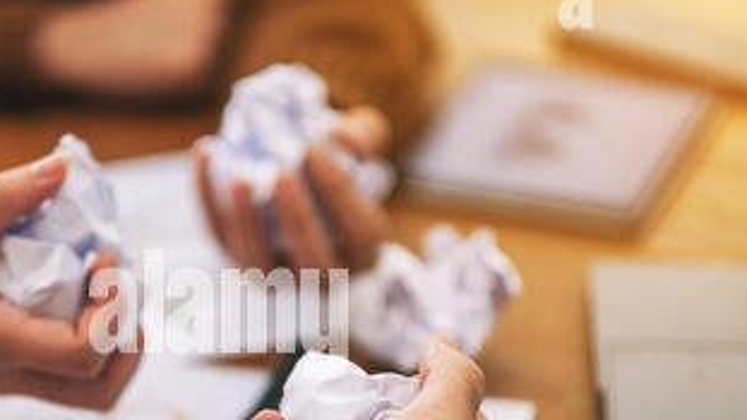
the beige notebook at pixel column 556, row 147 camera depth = 1.09 meters.
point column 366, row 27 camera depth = 1.12 meters.
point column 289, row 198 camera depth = 0.92 meters.
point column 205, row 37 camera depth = 1.19 meters.
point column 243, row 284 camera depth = 0.97 meters.
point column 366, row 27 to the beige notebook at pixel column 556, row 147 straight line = 0.15 meters.
